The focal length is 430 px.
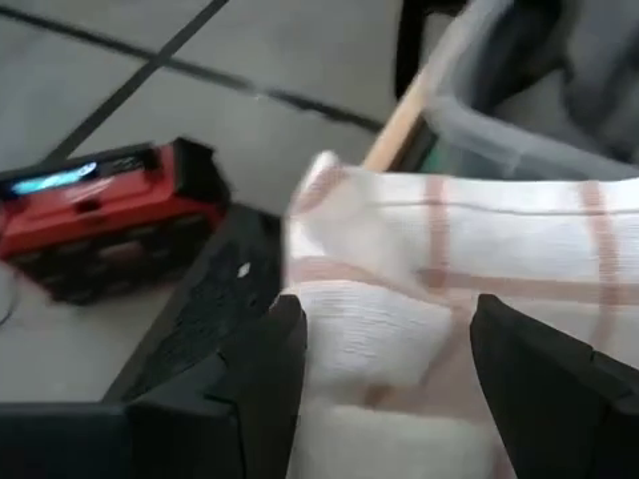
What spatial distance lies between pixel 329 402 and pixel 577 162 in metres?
0.126

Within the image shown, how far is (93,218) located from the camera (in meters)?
0.946

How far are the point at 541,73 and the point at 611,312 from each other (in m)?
0.125

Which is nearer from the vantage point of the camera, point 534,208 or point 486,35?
point 534,208

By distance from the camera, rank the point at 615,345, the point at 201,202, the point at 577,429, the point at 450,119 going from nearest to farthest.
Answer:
the point at 577,429 < the point at 615,345 < the point at 450,119 < the point at 201,202

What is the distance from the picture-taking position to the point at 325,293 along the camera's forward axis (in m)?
0.113

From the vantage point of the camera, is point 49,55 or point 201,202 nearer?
point 201,202

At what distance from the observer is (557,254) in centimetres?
13.9

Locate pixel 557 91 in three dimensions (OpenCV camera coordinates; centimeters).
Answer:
(11.2, -7.0, 19.5)

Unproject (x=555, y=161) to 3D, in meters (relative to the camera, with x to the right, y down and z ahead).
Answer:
(0.089, -0.029, 0.156)

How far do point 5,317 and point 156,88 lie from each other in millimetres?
958

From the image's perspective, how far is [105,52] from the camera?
1882mm

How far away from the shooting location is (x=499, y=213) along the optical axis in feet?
0.469

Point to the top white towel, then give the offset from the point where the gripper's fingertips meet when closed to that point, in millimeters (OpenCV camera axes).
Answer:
(517, 253), offset (50, -15, 33)

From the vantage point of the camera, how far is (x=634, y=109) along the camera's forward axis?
18.7 centimetres

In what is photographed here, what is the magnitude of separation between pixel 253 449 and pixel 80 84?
6.778 feet

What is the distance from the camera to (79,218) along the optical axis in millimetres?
936

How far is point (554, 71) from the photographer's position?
200 millimetres
